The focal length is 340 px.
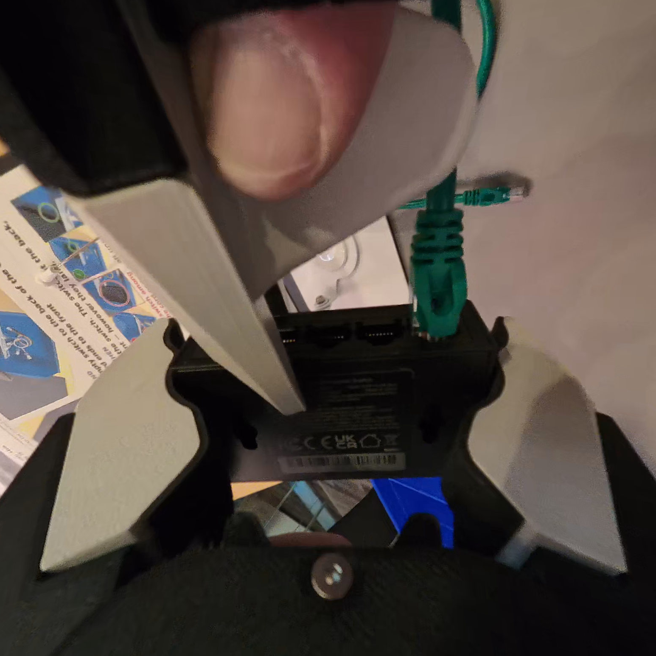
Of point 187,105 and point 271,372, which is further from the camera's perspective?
point 271,372

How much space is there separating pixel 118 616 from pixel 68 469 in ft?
0.114

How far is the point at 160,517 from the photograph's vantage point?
60mm

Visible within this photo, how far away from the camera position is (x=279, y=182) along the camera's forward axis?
1.80 inches

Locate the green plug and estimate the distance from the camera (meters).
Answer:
(439,283), 0.078 meters

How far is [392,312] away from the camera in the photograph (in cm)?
9.7

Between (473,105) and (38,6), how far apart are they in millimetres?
53

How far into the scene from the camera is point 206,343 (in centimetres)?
7.0

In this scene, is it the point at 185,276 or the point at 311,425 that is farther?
the point at 311,425

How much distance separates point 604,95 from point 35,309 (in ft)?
1.222

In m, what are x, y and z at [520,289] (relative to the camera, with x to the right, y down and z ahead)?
(0.159, -0.031, 0.280)

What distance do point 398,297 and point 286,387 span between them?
0.301 m

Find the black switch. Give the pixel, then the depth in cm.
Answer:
(368,397), 9.1 cm

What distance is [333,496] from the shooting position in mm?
3799

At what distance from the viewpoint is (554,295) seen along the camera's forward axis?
0.874ft

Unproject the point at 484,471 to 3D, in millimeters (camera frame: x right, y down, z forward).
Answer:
(31, 28, 65)

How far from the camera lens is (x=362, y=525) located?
1068 millimetres

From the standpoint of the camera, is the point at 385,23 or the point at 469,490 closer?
the point at 385,23

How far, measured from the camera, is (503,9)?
0.627ft
